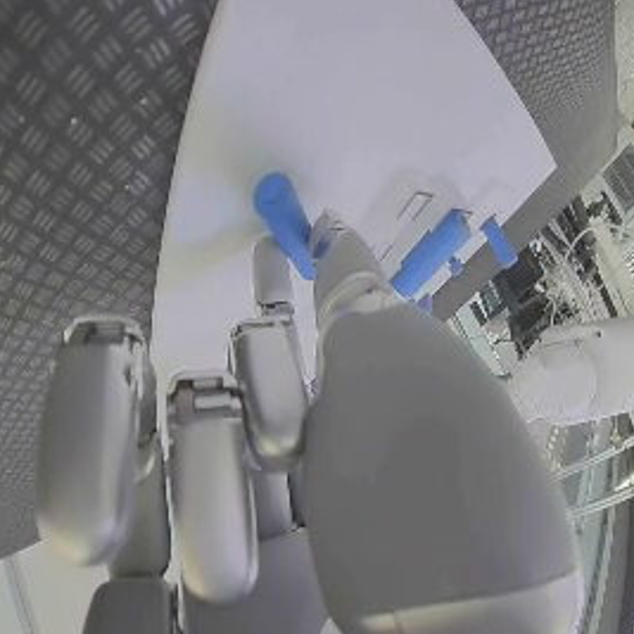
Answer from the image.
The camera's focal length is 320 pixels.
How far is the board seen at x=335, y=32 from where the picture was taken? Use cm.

9 centimetres

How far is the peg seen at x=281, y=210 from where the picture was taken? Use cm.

12 centimetres

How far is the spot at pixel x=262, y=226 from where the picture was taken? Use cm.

14 centimetres

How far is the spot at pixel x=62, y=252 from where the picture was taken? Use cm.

9 centimetres

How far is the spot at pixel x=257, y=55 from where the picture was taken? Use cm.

8 centimetres

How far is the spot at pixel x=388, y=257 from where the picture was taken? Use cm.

23 centimetres

